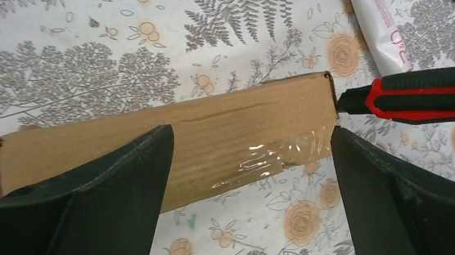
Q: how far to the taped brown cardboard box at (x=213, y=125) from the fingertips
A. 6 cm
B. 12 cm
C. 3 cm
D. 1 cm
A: C.
